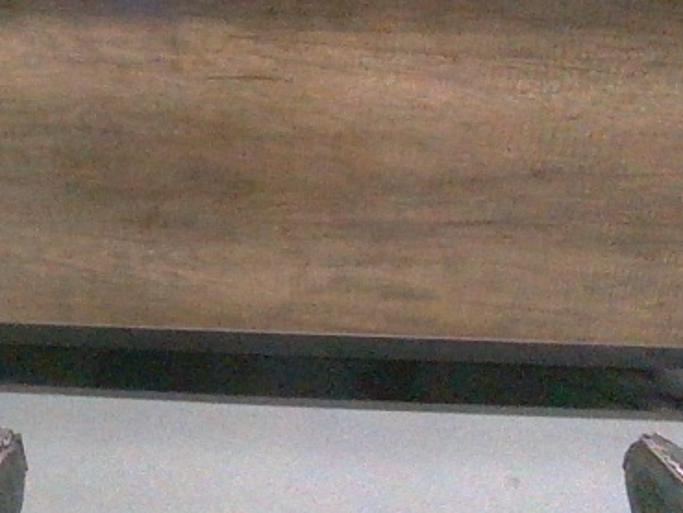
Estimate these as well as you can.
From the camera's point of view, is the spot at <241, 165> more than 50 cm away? Yes.
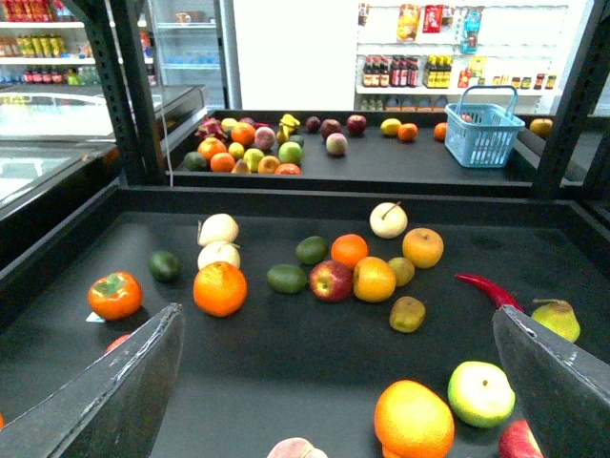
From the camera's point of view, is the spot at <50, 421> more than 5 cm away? Yes.
